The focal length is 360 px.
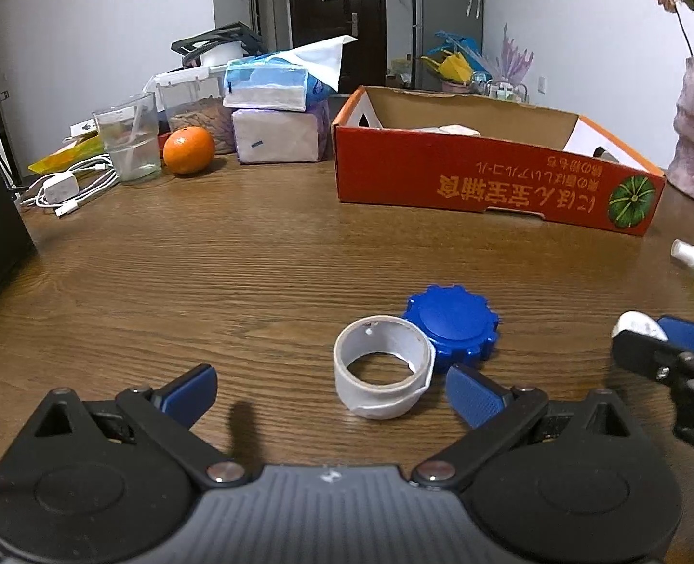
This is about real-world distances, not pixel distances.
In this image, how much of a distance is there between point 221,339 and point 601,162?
1.057 feet

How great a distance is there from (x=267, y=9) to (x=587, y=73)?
332.6cm

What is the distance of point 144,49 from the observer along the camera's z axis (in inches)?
77.44

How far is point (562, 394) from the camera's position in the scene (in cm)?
15.8

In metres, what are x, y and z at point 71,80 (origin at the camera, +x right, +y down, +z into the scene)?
(-2.344, -1.730, 2.041)

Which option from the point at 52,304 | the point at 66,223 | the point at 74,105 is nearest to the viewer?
the point at 52,304

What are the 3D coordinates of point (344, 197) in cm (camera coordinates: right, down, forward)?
(-0.2, -7.3, 30.8)

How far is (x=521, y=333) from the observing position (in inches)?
7.55

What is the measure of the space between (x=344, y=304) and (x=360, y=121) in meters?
0.234

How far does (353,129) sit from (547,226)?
0.612 ft

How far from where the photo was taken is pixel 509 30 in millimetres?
1681

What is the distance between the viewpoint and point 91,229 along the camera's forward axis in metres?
0.303

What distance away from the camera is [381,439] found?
0.484 feet

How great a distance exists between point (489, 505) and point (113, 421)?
0.092m

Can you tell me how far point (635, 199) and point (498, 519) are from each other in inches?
13.53

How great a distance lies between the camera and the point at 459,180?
27.9 centimetres

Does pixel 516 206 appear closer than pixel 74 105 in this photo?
Yes

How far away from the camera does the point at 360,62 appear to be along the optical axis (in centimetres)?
388.5

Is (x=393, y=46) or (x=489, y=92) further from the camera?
(x=393, y=46)

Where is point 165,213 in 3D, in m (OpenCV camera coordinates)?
(-0.176, -0.067, 0.316)

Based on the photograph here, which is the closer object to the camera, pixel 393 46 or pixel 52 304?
pixel 52 304

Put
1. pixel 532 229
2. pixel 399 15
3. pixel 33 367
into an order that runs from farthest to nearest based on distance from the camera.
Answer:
pixel 399 15 → pixel 532 229 → pixel 33 367

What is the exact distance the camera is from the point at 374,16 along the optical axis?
11.428 ft
